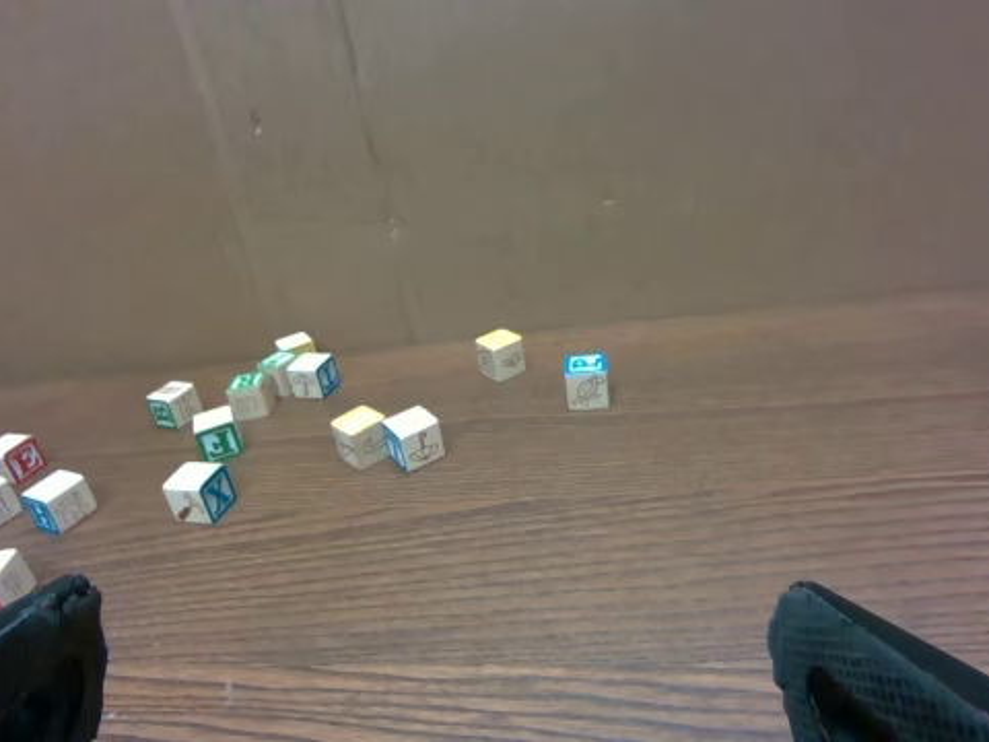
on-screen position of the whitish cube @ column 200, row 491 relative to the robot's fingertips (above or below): above
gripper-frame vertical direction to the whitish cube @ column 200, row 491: down
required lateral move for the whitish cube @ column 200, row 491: left
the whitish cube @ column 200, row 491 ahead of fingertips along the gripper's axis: 28.7cm
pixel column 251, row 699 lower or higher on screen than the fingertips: lower
